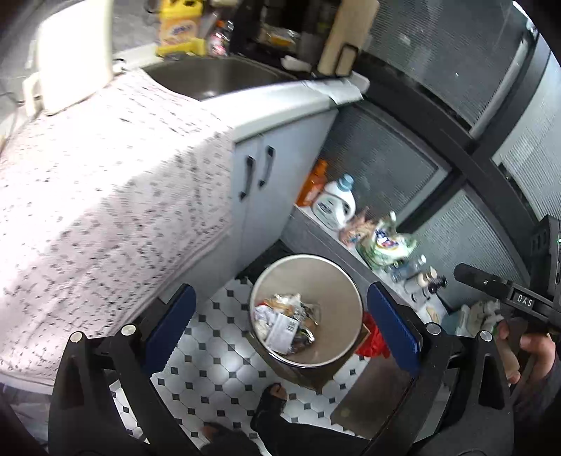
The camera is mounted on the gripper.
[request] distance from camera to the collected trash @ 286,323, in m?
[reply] about 0.55 m
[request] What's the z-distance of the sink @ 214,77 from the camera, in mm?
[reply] about 553 mm
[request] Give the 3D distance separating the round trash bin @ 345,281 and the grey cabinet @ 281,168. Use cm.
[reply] about 33 cm
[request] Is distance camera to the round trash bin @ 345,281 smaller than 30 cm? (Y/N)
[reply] N
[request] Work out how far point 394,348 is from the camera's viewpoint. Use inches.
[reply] about 3 in
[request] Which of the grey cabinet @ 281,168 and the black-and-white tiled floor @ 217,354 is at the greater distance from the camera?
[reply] the black-and-white tiled floor
